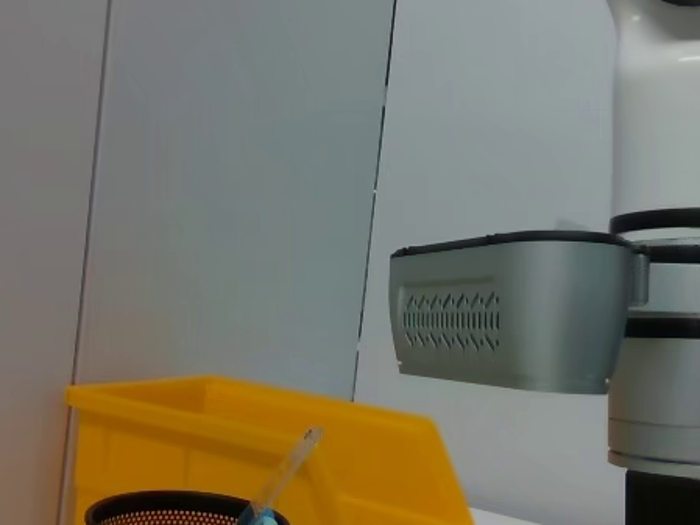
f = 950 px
<question>please estimate depth for the surface at (298, 133)
I need it in mm.</question>
<answer>825 mm.</answer>
<question>What's the length of the vector from the surface at (451, 488) to the surface at (56, 293)? I need it in mm.</question>
<answer>274 mm.</answer>
<question>Camera-wise, the surface at (499, 514) or the surface at (451, 488), which is closer?</question>
<answer>The surface at (451, 488).</answer>
<question>I want the one farther from the camera, the surface at (360, 240) or the surface at (69, 373).</question>
<answer>The surface at (360, 240).</answer>
<question>From the camera's point of view, is the surface at (346, 345) or the surface at (56, 293) farther away?</question>
<answer>The surface at (346, 345).</answer>
<question>Could you tell me how far apart the surface at (298, 133) and the surface at (69, 373) really are? I need it in mm.</question>
<answer>317 mm.</answer>
